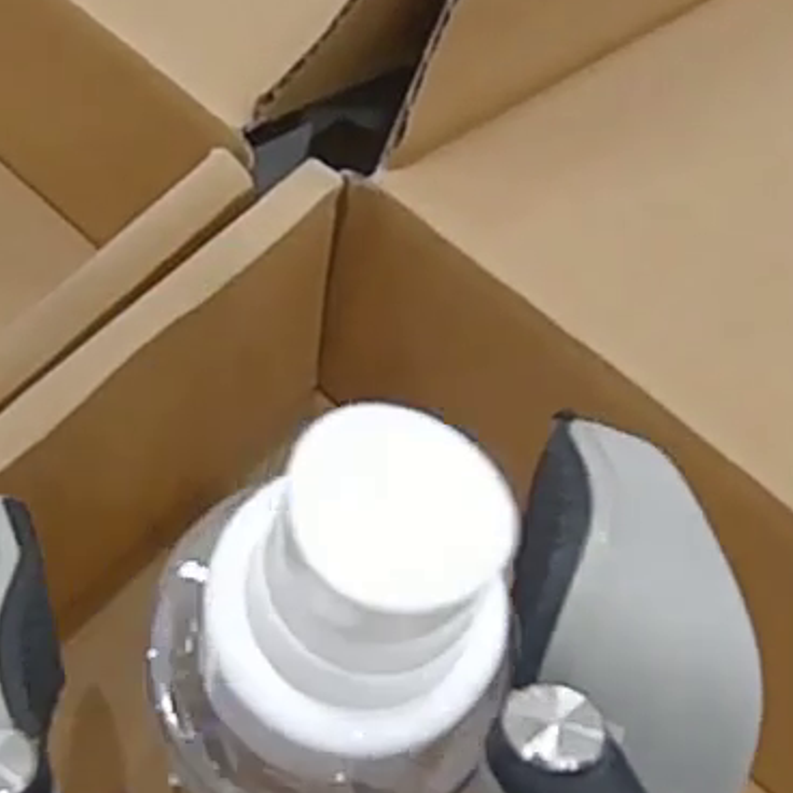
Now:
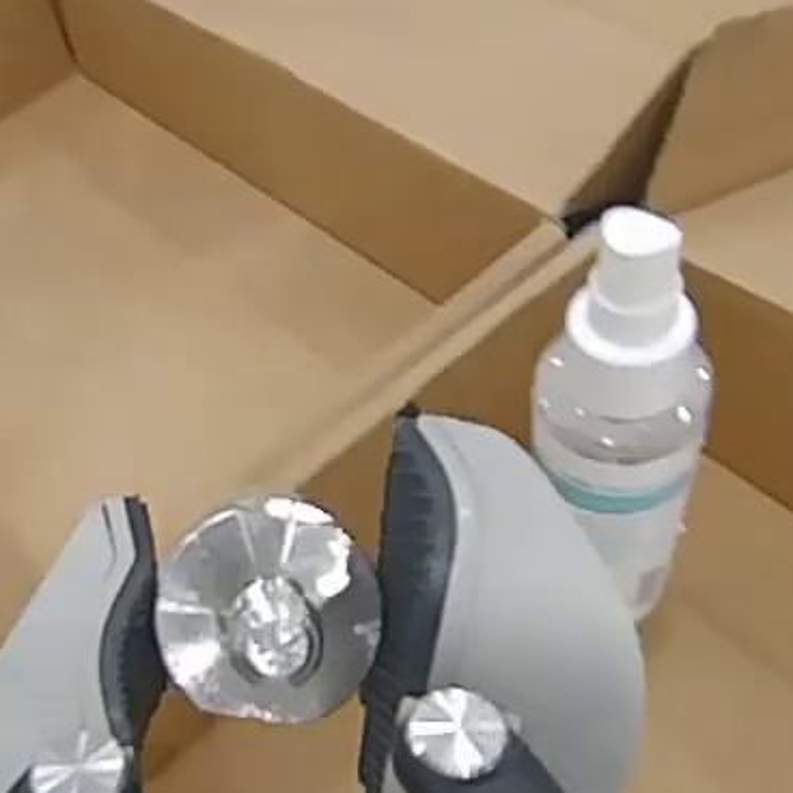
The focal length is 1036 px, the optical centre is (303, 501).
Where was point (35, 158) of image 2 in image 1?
out of view
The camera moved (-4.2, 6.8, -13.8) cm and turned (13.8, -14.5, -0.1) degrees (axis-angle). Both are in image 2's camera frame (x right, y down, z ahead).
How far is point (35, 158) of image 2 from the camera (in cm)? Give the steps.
In image 1: out of view, so can't triangulate
Depth ≈ 48.9 cm
